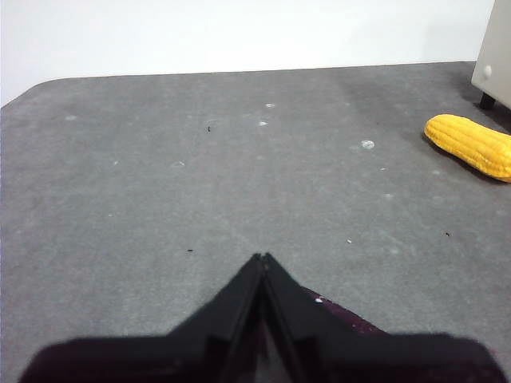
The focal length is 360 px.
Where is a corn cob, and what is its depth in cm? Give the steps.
Location: (471, 145)
Edges: (464, 162), (479, 123)
Apparent span = sqrt((479 - 464)^2 + (162 - 123)^2) = 42 px
Physical span: about 4.8 cm
Depth = focal length * physical span / apparent span = 360 * 4.8 / 42 = 41.1 cm
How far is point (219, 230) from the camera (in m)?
0.32
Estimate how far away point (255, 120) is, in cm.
52.1
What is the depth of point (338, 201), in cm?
35.4
